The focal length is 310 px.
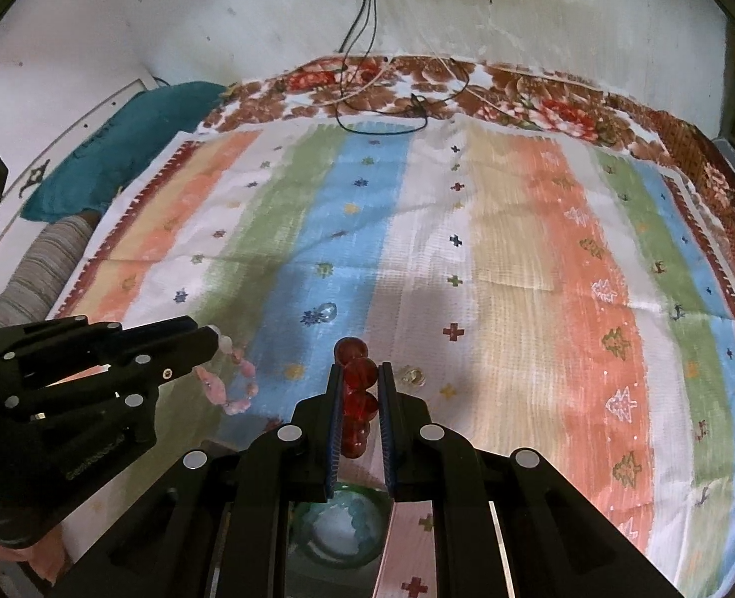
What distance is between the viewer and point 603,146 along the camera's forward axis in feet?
1.542

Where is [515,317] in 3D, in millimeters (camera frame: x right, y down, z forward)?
(146, 18, 279)

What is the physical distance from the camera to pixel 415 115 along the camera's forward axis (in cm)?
56.7

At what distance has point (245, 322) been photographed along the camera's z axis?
12.40 inches

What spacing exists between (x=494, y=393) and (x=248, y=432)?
221mm

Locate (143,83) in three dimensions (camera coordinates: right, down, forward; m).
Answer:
(-0.847, -0.821, 0.711)

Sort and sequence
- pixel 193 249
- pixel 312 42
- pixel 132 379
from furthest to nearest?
1. pixel 312 42
2. pixel 193 249
3. pixel 132 379

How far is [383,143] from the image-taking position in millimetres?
499

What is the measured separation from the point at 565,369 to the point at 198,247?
1.574 ft

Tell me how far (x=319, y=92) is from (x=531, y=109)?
532 millimetres

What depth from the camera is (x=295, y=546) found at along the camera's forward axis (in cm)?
18.1

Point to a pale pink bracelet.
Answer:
[220,391]

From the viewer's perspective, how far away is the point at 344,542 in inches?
7.18

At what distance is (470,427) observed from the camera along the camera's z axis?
22.8 cm

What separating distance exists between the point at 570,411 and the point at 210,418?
1.101ft

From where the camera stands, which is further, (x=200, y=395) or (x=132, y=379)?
(x=200, y=395)

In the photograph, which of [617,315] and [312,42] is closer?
[617,315]

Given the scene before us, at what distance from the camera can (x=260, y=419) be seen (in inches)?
9.89
